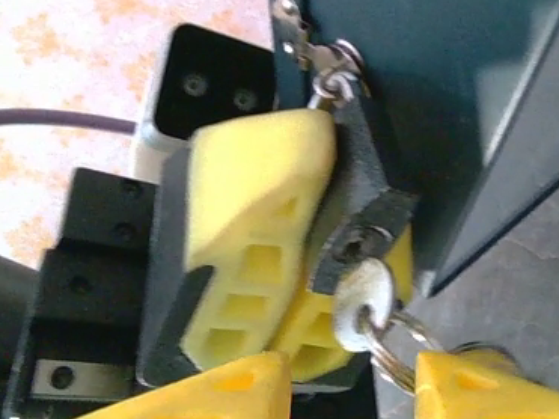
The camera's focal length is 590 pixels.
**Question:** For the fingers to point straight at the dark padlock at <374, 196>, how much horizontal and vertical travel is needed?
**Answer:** Right 0.1 inches, then up 0.7 inches

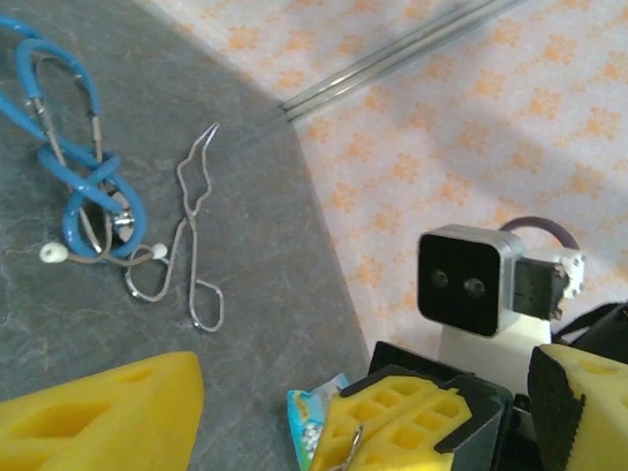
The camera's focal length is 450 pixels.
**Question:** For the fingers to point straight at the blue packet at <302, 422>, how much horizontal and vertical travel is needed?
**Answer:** Left 2.5 inches, then down 12.1 inches

